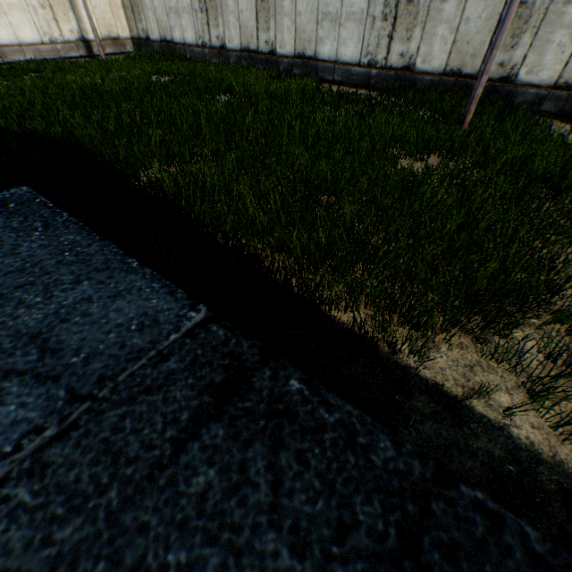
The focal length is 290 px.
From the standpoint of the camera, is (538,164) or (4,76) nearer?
(538,164)

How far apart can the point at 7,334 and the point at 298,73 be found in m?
17.1

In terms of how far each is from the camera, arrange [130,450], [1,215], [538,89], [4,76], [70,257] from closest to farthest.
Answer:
1. [130,450]
2. [70,257]
3. [1,215]
4. [538,89]
5. [4,76]

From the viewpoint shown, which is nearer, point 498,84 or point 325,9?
point 498,84

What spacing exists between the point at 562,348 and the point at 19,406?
527 centimetres

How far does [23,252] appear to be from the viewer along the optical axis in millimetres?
3318

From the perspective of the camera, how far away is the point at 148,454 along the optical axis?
73.0 inches

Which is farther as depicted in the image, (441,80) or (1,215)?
(441,80)

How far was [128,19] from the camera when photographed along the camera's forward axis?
19797 mm

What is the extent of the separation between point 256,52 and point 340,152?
531 inches

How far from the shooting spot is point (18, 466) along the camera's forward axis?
5.90 feet

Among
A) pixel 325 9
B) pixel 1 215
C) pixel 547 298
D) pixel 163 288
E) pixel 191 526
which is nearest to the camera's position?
pixel 191 526

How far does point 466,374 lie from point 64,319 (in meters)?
4.02

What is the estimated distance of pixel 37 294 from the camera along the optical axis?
2.85 m

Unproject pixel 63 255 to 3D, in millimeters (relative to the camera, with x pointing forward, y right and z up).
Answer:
(3297, -2560, 355)

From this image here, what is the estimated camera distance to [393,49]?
11.9 metres

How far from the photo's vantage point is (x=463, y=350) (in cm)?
326

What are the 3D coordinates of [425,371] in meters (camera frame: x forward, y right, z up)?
(3.07, 1.50, -0.92)

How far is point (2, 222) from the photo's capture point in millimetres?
3766

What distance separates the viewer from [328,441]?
193 centimetres

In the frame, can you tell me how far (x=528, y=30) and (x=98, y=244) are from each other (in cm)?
1442

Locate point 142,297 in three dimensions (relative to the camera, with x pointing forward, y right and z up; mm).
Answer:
(2846, -1427, -111)

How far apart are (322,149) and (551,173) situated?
5.06 m
